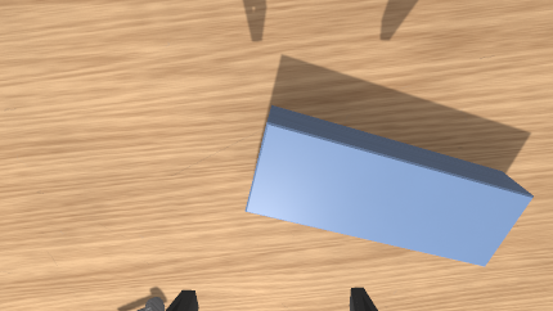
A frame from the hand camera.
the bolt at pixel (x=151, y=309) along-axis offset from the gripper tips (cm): 8
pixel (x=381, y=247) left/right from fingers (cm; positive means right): 6
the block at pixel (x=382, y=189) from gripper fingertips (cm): 8
